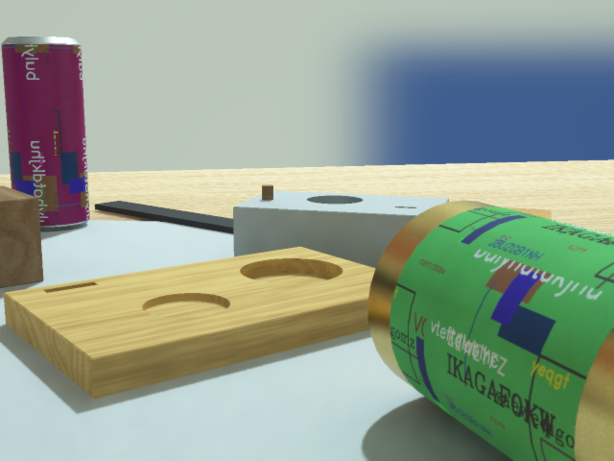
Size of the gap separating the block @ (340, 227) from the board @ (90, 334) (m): 0.017
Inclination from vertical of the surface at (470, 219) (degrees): 71
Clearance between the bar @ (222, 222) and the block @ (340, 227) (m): 0.009
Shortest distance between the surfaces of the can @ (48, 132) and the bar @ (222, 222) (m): 0.037
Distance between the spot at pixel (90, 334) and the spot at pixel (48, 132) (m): 0.285
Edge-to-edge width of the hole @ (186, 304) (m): 0.036
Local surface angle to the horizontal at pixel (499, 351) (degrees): 75
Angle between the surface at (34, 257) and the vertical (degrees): 0
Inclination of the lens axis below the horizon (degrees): 11
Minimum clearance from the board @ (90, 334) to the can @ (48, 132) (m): 0.190
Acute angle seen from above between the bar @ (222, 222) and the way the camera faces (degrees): 51
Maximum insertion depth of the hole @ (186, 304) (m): 0.003
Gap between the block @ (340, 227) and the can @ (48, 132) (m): 0.139
